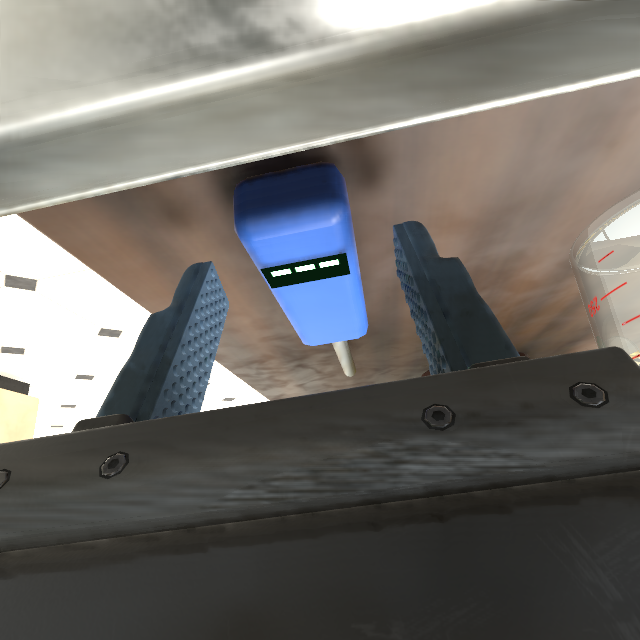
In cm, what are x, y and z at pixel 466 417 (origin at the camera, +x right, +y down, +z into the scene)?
(2.1, 1.4, 5.8)

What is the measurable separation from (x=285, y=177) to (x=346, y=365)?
0.187 m

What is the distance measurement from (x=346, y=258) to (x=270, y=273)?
29mm

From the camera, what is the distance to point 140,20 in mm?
93

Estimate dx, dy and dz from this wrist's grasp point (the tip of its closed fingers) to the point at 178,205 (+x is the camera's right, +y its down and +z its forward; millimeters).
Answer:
(-48, -23, 2)

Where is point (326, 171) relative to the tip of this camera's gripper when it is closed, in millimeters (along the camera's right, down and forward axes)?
(7, -29, -16)

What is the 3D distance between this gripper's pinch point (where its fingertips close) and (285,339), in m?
0.144

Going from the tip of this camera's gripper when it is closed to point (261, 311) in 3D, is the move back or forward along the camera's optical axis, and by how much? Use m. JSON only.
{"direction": "forward", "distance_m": 0.093}

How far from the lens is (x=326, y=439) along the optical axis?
0.060 metres

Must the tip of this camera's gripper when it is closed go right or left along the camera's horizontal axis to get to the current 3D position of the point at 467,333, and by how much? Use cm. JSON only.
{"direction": "right", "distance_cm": 3.7}

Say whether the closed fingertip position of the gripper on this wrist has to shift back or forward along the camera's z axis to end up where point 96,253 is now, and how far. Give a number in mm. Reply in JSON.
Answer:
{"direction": "forward", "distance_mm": 23}

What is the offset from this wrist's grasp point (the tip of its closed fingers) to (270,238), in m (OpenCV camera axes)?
(-0.011, -0.007, -0.016)

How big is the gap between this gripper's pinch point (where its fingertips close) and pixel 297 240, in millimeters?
15

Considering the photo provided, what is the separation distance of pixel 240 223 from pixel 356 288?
6.4 centimetres

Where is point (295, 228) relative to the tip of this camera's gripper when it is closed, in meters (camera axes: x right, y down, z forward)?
(-0.003, -0.010, -0.018)

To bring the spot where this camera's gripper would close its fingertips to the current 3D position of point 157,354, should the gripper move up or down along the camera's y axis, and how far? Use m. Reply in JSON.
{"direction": "down", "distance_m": 0.029}

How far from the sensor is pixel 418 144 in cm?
14.0

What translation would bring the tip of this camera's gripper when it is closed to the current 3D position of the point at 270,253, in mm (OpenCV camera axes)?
(-12, -3, -8)

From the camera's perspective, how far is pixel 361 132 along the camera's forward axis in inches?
3.76

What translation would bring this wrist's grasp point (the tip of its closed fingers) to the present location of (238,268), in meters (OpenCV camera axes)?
(-0.034, -0.005, 0.047)
